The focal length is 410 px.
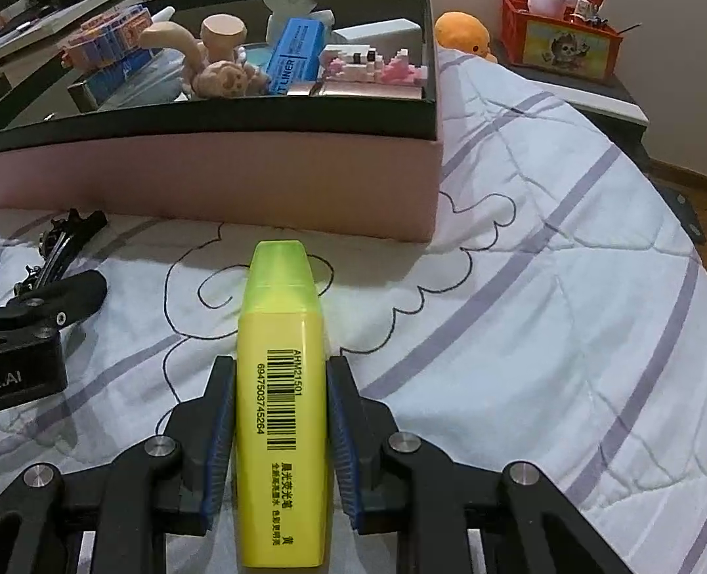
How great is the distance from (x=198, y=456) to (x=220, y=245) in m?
0.10

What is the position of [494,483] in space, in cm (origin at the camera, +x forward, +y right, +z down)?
(7.5, 3.1, 4.1)

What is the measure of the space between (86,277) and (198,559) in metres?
0.11

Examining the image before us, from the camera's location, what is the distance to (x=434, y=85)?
12.1 centimetres

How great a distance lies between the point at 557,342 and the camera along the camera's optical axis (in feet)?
0.41

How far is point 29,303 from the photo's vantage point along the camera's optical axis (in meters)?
0.10

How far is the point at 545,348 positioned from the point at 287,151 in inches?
4.29

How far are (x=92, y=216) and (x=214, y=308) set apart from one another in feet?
0.30

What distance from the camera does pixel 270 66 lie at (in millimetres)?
166

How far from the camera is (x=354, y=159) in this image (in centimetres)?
13.0

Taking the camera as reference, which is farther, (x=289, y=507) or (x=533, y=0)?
(x=533, y=0)

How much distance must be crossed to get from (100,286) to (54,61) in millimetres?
230

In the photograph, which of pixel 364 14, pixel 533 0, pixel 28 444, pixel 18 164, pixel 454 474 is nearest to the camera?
pixel 454 474

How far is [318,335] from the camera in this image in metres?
0.11

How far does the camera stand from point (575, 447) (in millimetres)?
103

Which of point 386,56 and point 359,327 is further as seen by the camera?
point 386,56

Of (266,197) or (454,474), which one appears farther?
(266,197)

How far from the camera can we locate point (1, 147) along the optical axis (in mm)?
146

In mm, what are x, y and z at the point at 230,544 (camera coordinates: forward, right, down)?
(93, -31, 73)

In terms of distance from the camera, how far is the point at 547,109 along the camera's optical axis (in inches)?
8.20

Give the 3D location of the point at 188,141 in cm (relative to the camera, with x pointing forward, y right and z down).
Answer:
(13.3, -5.9, -5.4)

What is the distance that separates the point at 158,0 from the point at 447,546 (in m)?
0.42

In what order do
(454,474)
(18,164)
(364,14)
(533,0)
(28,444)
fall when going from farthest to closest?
(533,0) → (364,14) → (18,164) → (28,444) → (454,474)
